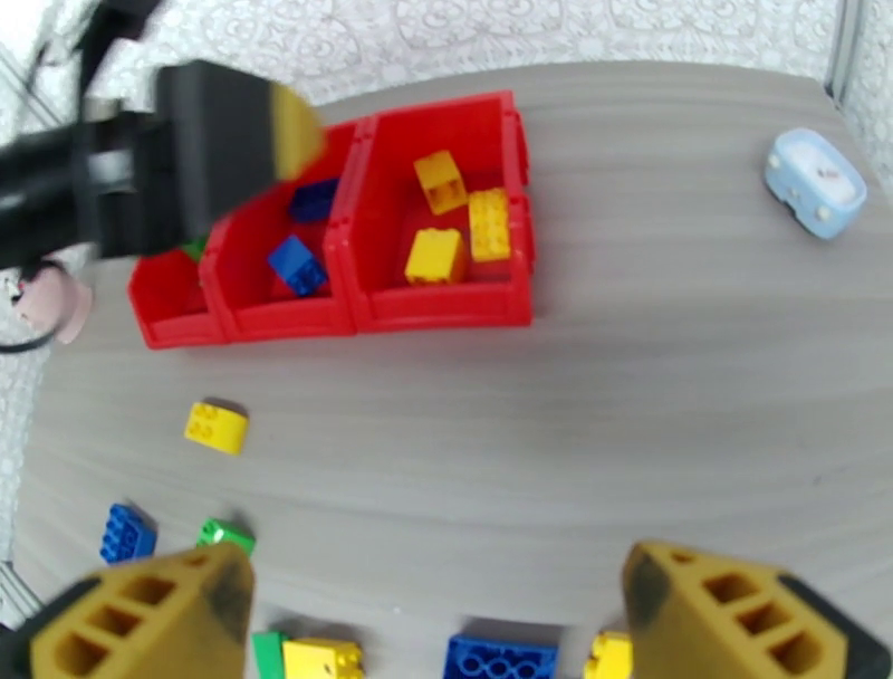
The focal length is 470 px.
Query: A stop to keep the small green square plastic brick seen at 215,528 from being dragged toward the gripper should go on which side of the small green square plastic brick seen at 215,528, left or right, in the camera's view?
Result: Right
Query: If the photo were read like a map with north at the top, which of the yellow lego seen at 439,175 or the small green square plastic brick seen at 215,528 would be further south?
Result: The small green square plastic brick
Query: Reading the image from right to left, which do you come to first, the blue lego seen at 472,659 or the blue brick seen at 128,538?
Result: The blue lego
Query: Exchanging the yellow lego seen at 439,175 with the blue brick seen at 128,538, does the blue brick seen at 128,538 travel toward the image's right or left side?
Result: Right
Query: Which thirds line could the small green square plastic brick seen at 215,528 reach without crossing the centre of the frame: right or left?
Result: Left
